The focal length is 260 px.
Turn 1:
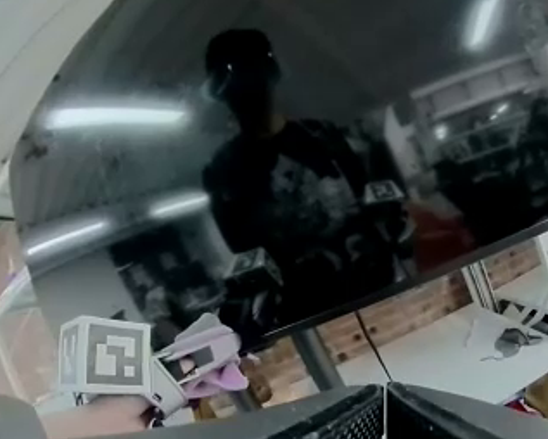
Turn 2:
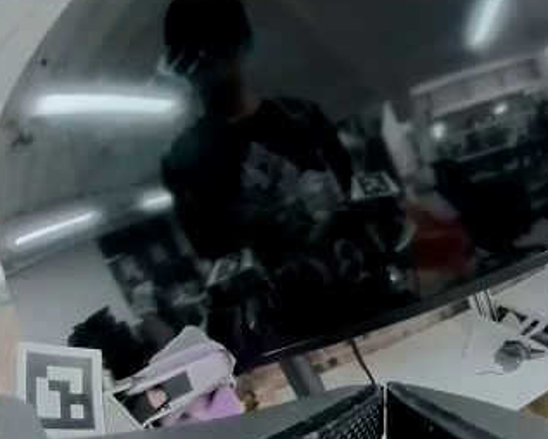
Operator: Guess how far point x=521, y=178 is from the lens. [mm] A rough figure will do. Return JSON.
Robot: {"value_mm": 157}
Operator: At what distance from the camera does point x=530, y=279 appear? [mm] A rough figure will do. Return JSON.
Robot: {"value_mm": 791}
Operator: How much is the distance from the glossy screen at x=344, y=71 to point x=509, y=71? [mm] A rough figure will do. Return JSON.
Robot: {"value_mm": 153}
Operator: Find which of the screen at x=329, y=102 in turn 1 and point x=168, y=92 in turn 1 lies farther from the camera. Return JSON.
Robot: {"value": "point x=168, y=92 in turn 1"}
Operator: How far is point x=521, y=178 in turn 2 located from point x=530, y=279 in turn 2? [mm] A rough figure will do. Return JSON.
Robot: {"value_mm": 1187}
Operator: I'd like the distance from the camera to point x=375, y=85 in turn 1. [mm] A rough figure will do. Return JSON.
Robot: {"value_mm": 267}
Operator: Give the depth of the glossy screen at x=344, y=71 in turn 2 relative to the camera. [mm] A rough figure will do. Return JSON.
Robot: {"value_mm": 219}
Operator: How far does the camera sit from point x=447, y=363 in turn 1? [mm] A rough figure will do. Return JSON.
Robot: {"value_mm": 624}
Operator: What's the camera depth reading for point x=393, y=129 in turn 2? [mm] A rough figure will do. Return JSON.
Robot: {"value_mm": 205}
